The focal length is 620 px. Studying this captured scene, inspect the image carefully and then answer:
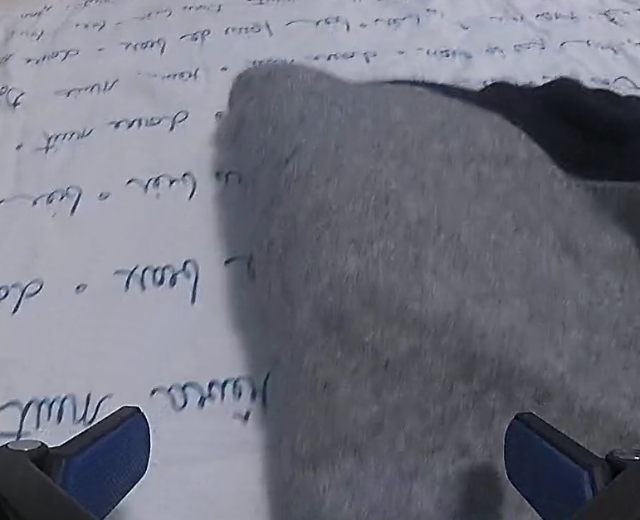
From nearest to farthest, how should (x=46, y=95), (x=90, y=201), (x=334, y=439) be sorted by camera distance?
(x=334, y=439) → (x=90, y=201) → (x=46, y=95)

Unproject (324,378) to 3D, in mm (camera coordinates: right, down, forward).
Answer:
(1, 34, 175)

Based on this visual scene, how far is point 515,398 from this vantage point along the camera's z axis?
0.584 ft

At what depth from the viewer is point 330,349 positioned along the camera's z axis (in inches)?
7.09

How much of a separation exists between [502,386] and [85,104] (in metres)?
0.330

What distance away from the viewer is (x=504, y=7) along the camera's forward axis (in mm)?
533

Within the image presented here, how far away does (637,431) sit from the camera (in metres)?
0.177

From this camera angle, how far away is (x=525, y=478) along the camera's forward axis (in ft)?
0.403

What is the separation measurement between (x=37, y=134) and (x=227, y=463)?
10.45 inches

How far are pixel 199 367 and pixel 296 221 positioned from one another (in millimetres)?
65

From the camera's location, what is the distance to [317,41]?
0.455m

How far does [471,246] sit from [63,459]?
5.96 inches

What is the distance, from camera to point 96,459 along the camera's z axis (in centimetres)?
11.4

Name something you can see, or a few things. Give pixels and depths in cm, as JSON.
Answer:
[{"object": "dark navy cuff", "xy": [609, 137], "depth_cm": 27.6}]

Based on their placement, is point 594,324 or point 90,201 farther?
point 90,201

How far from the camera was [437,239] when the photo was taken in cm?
20.7

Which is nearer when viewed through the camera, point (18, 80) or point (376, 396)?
point (376, 396)

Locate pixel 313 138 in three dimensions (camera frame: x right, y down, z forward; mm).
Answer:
(-3, -49, 246)
